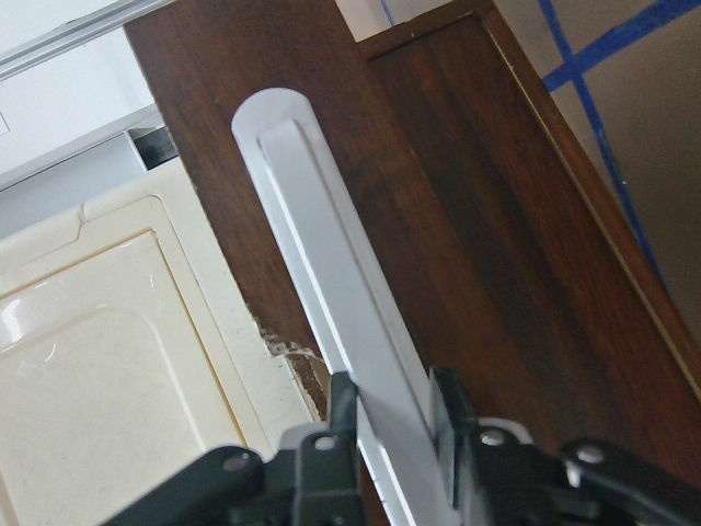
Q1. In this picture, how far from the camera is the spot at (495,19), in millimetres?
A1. The depth is 310 mm.

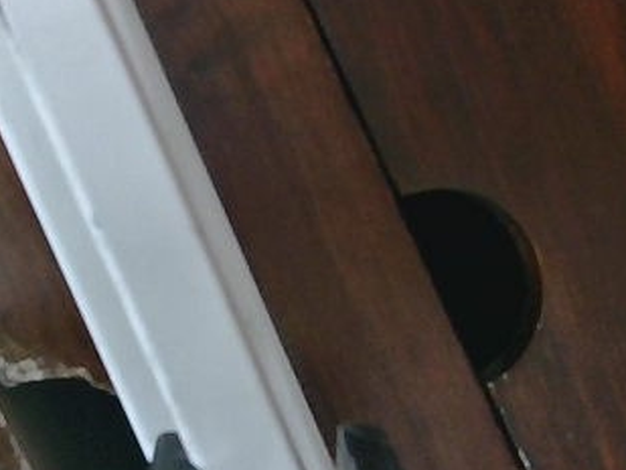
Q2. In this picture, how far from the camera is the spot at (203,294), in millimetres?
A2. The depth is 143 mm.

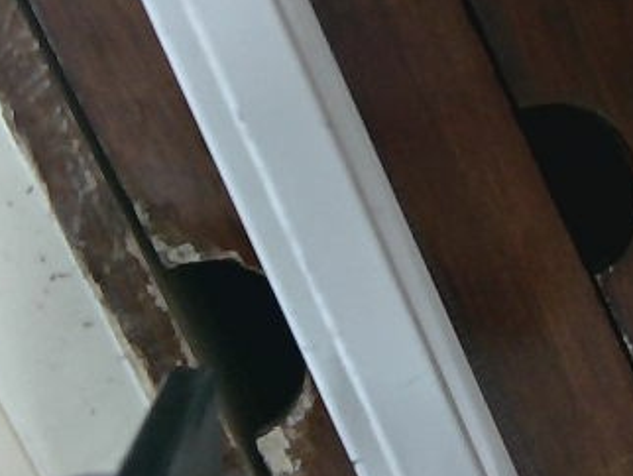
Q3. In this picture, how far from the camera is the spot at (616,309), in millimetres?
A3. The depth is 195 mm.

